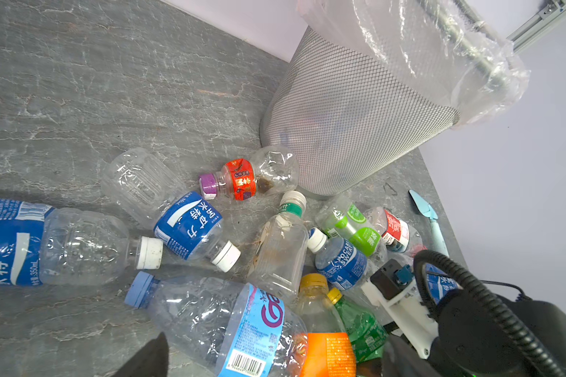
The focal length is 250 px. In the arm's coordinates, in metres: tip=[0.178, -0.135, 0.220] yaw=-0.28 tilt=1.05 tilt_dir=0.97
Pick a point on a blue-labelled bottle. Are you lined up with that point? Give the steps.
Blue-labelled bottle: pixel (168, 209)
Going straight down, the gripper lands at: (166, 358)
Gap right in the image ≈ -0.032 m
Gap up in the image ≈ 0.130 m
Image right, in the arm's axes = (cos(yaw), sin(yaw)) = (cos(-0.28), sin(-0.28)) = (0.961, -0.276)
Image up, in the arm's axes = (-sin(yaw), cos(yaw)) = (0.276, 0.961)
Move = gap right * image right + gap up * image up = -0.032 * (0.961, -0.276) + 0.130 * (0.276, 0.961) = (0.005, 0.134) m
Goal = tip + move = (0.178, -0.135) + (0.005, 0.134) = (0.183, -0.001) m
Length of the move = sqrt(0.005^2 + 0.134^2) = 0.134 m
Lined up (within 0.02 m)? 0.134 >= 0.02, so no
